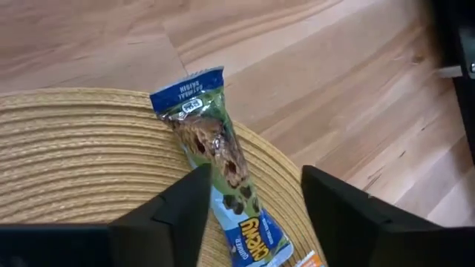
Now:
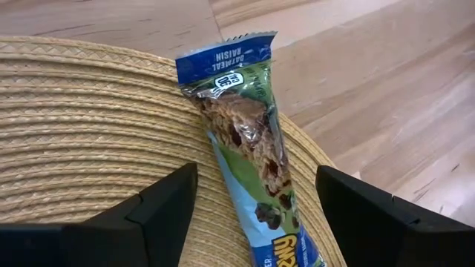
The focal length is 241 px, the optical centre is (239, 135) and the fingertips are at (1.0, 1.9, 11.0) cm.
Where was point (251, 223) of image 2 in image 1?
[221, 211]
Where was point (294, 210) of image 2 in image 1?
[253, 198]
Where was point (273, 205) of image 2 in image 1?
[236, 196]
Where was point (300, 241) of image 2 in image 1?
[261, 222]
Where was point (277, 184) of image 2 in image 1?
[236, 179]
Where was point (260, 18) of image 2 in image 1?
[215, 53]
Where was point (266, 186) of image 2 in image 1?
[228, 181]
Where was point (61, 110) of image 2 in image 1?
[69, 139]
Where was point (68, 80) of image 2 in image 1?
[73, 117]
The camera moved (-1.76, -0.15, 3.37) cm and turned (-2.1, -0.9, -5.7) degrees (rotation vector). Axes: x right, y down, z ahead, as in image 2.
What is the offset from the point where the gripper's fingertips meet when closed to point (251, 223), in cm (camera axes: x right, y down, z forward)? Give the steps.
In image 1: (221, 211)
Lens distortion: small
With the camera's turn undone = (221, 211) rotated by (2.1, 0.9, 5.7) degrees = (218, 199)
Disparity in x = 218 − 251 = -33 px
Pixels from centre = 218 − 239 = -21 px
Depth = (focal length × move right − pixels from centre × move ahead) ÷ disparity = (241 × (-1.76) − (-21) × 3.37) ÷ (-33) = (-424.16 − (-70.77)) ÷ (-33) = -353.39 ÷ (-33) = 10.7 cm
Right of the camera = (x − centre x) × depth ÷ focal length = (251 − 239) × 10.7 ÷ 241 = 0.5 cm
Down from the camera = (y − centre y) × depth ÷ focal length = (223 − 135) × 10.7 ÷ 241 = 3.9 cm
From the fingertips = (right, down, depth) − fingertips = (0.5, 3.9, 10.7) − (1.0, 1.9, 11.0) = (-0.5, 2.0, -0.3) cm
Between the fingers? no
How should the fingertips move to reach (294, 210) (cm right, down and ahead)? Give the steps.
In image 1: (253, 198)
Lens distortion: small
With the camera's turn undone = (253, 198) rotated by (2.1, 0.9, 5.7) degrees = (251, 190)
Disparity in x = 251 − 294 = -43 px
Pixels from centre = 251 − 239 = 12 px
Depth = (focal length × move right − pixels from centre × move ahead) ÷ disparity = (241 × (-1.76) − 12 × 3.37) ÷ (-43) = (-424.16 − 40.44) ÷ (-43) = -464.6 ÷ (-43) = 10.8 cm
Right of the camera = (x − centre x) × depth ÷ focal length = (294 − 239) × 10.8 ÷ 241 = 2.5 cm
Down from the camera = (y − centre y) × depth ÷ focal length = (210 − 135) × 10.8 ÷ 241 = 3.4 cm
From the fingertips = (right, down, depth) − fingertips = (2.5, 3.4, 10.8) − (1.0, 1.9, 11.0) = (1.5, 1.5, -0.2) cm
Between the fingers? maybe
